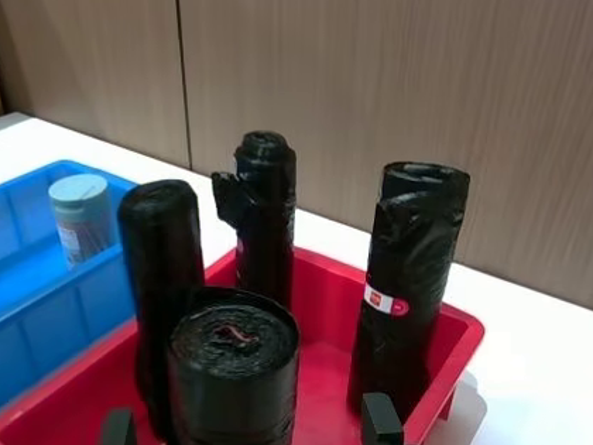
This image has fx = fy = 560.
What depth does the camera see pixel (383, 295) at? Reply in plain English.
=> In this image, the depth of pixel (383, 295) is roughly 31.8 centimetres.
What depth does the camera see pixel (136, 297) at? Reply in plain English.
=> In this image, the depth of pixel (136, 297) is roughly 28.5 centimetres.
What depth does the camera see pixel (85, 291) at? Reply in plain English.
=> In this image, the depth of pixel (85, 291) is roughly 38.3 centimetres.
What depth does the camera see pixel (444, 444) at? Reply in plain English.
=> In this image, the depth of pixel (444, 444) is roughly 35.1 centimetres.
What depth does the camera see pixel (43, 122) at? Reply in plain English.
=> In this image, the depth of pixel (43, 122) is roughly 80.5 centimetres.
